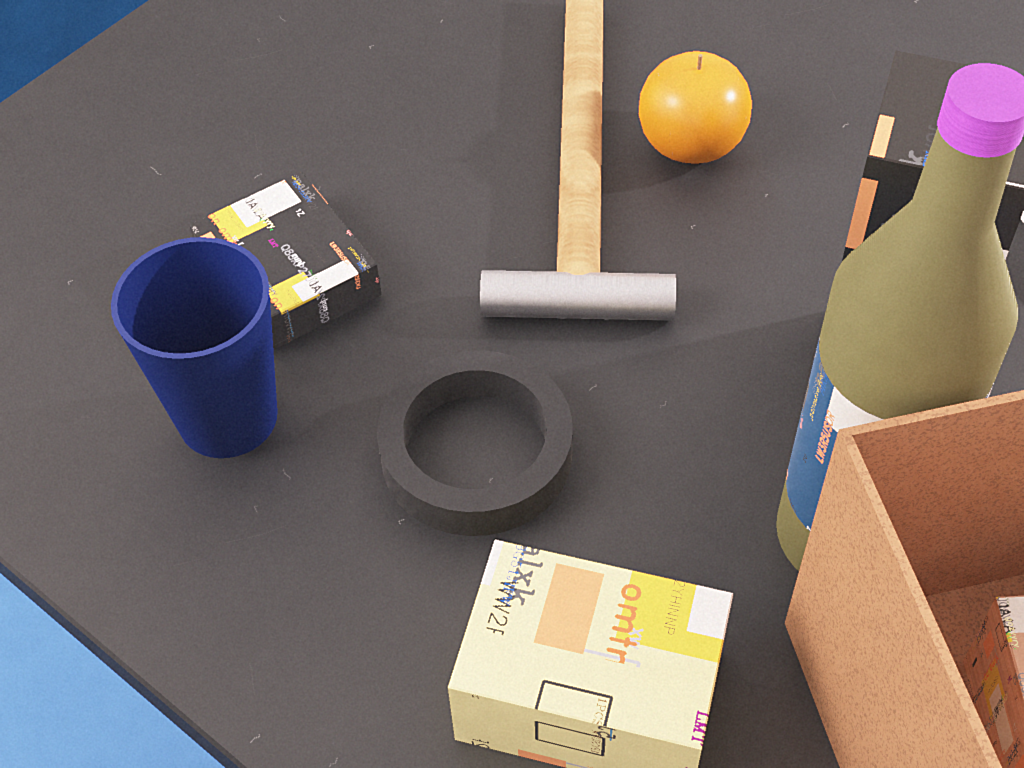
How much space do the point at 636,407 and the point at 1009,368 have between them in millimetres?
210

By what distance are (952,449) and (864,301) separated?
80 mm

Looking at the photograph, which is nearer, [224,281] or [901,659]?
[901,659]

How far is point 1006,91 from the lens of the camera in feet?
1.689

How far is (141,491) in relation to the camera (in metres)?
0.781

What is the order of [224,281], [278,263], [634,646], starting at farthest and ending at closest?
[278,263]
[224,281]
[634,646]

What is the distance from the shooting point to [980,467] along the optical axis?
2.084ft

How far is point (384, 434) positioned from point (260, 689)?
0.146 metres

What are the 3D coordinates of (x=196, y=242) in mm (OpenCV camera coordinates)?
(-161, -72, 746)

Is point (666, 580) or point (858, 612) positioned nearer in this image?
point (858, 612)

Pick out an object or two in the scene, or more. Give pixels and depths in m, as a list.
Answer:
- box [587, 663]: 0.652 m
- cup [197, 316]: 0.782 m

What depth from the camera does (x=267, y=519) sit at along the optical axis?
769mm

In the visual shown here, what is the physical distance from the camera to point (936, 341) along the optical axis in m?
0.578

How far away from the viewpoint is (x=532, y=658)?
2.145 feet

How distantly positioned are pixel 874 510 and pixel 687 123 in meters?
0.366

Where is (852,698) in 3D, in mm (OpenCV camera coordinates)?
(149, 138, 642)

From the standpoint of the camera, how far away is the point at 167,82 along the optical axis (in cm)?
97.0

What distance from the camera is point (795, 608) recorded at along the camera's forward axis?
70.3 cm
